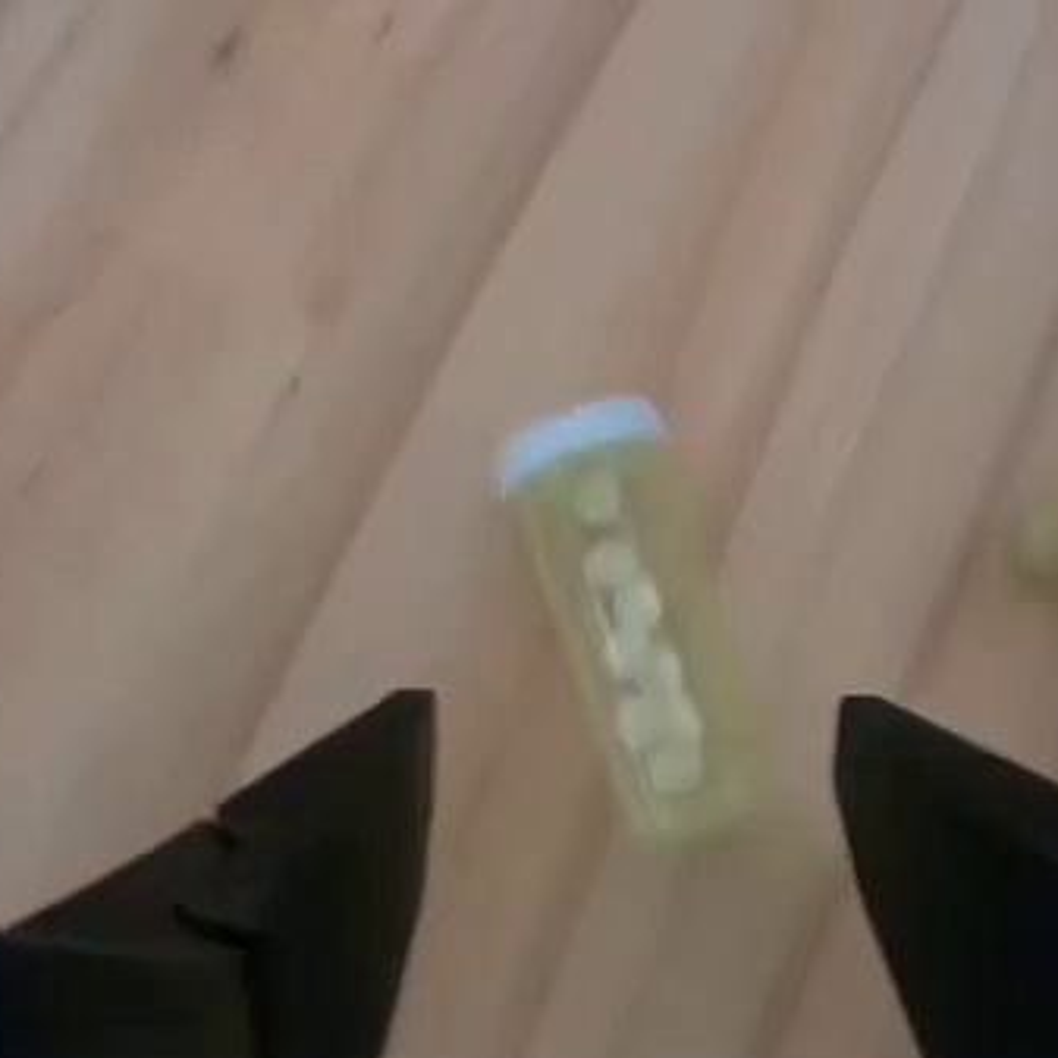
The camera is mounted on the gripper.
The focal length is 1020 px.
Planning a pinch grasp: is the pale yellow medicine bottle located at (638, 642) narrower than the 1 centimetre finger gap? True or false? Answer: False
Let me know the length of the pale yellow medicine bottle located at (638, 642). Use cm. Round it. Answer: About 7 centimetres
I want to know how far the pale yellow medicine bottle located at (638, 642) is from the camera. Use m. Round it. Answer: About 0.16 metres
